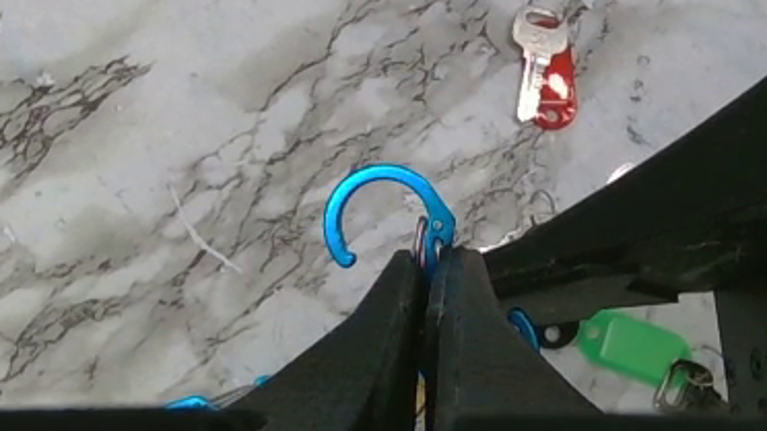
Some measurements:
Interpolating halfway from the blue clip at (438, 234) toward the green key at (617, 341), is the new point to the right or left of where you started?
right

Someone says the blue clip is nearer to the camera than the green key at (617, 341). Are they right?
yes

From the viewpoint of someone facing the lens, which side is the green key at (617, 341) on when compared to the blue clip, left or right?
left

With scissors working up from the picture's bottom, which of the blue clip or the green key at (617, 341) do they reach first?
the green key

